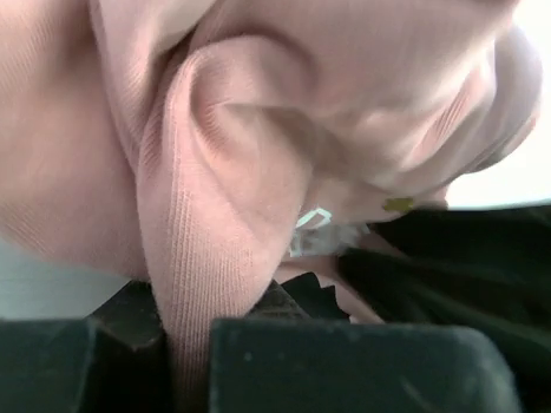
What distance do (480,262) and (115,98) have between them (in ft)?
0.47

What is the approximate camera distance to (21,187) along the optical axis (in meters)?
0.09

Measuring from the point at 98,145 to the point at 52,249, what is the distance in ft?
0.08

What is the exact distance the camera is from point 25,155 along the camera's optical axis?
93 mm

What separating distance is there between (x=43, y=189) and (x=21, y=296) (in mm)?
45

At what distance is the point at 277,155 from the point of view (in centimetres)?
9.3

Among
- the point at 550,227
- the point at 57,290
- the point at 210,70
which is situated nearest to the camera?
the point at 210,70

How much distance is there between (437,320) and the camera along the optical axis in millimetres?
158

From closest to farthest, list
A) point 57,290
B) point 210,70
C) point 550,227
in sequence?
point 210,70
point 57,290
point 550,227

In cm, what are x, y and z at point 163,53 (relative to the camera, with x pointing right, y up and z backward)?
(-2.2, 3.0, -8.7)

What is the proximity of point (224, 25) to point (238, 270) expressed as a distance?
0.05m

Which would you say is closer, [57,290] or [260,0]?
[260,0]

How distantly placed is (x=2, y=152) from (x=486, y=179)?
0.34 meters

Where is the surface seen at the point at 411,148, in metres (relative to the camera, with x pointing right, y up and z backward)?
(0.030, 0.013, -0.107)

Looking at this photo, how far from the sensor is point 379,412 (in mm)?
32

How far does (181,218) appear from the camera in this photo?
79 mm

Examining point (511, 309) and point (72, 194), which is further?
point (511, 309)

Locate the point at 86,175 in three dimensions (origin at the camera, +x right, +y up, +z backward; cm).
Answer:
(-4.0, 0.7, -9.6)

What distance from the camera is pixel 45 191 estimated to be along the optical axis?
9.5 cm

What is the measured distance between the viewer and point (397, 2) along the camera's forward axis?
0.08 meters

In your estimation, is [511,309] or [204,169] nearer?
[204,169]

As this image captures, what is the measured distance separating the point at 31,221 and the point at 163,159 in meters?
0.04

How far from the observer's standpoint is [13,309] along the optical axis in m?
0.12
